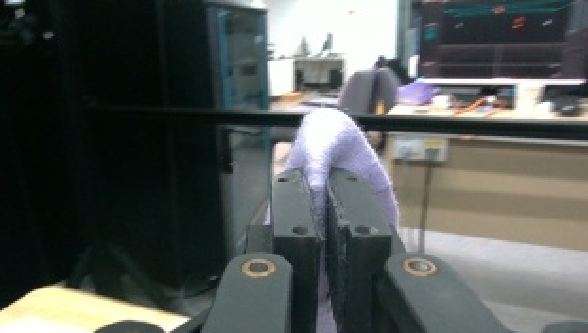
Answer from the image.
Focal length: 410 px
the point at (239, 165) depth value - 1.659 metres
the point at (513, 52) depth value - 1.561 metres
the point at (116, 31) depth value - 1.267 metres
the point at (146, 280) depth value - 1.442 metres
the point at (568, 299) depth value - 1.576 metres
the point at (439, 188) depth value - 1.369 metres
